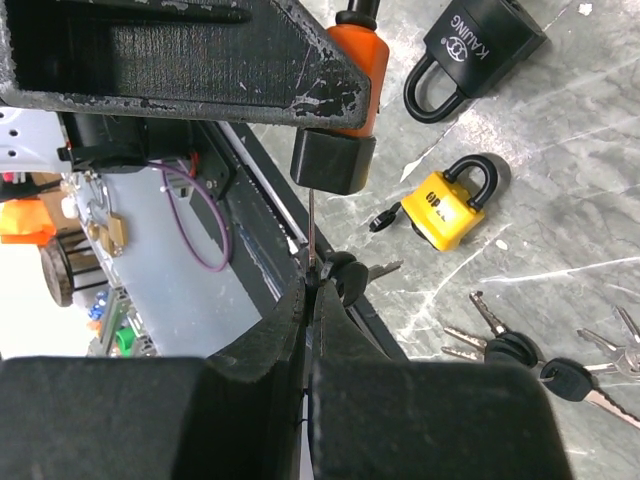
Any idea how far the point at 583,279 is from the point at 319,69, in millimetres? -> 227mm.
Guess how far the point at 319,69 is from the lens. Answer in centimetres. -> 9.5cm.
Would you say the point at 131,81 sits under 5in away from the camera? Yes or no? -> Yes.
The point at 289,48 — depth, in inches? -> 3.7in.
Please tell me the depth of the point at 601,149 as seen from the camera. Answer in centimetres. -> 21.9cm.
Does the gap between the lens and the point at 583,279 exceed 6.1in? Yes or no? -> Yes.
